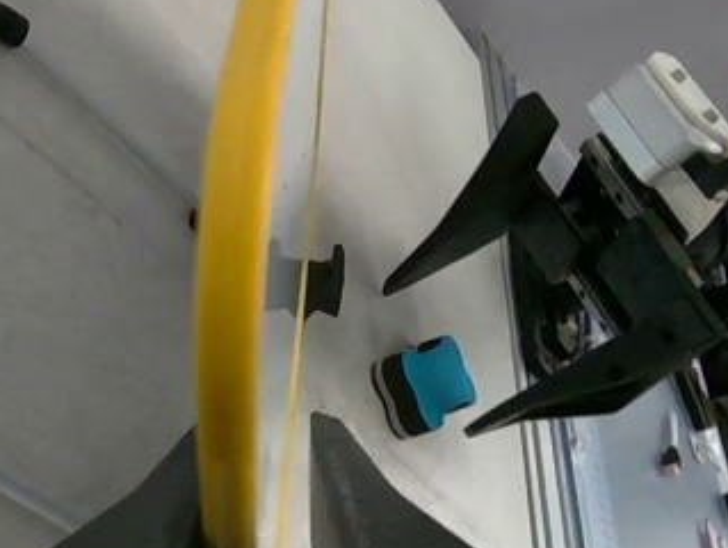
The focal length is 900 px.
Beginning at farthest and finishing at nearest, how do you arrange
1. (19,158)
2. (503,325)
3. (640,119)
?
(503,325)
(640,119)
(19,158)

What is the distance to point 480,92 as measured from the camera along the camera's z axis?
2.680 feet

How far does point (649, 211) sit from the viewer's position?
0.389m

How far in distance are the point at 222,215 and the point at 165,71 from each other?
1.038ft

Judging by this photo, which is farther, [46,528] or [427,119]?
[427,119]

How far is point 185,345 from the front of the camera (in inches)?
12.56

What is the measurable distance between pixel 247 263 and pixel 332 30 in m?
0.503

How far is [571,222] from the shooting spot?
431 mm

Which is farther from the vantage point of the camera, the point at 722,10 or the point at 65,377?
the point at 722,10

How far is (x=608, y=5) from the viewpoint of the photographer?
2.881 ft

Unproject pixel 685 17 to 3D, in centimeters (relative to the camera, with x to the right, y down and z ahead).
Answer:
(29.9, -23.9, 88.5)

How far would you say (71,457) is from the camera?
0.253 meters

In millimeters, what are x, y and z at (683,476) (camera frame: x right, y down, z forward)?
(307, 196, 883)

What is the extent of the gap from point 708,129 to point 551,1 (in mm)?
578

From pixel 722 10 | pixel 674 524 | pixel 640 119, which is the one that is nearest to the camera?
pixel 640 119

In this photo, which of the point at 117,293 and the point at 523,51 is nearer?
the point at 117,293

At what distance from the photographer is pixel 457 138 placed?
0.700 m

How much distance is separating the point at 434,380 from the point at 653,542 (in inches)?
14.70

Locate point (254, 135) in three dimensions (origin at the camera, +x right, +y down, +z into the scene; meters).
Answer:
(-0.010, -0.012, 0.081)

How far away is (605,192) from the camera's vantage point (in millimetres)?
414

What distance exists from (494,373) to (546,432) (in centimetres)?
6.9

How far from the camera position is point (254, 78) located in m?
0.085

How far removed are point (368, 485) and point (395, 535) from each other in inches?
0.66
